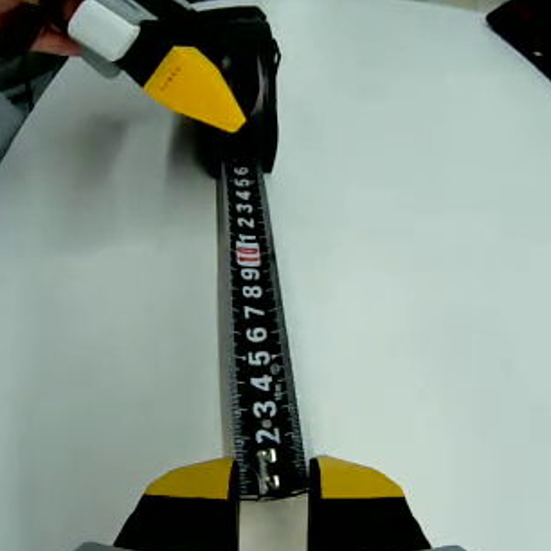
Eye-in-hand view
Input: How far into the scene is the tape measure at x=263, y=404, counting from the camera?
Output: The tape measure at x=263, y=404 sits about 4.8 inches away.
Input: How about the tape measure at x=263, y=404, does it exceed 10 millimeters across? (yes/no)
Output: yes
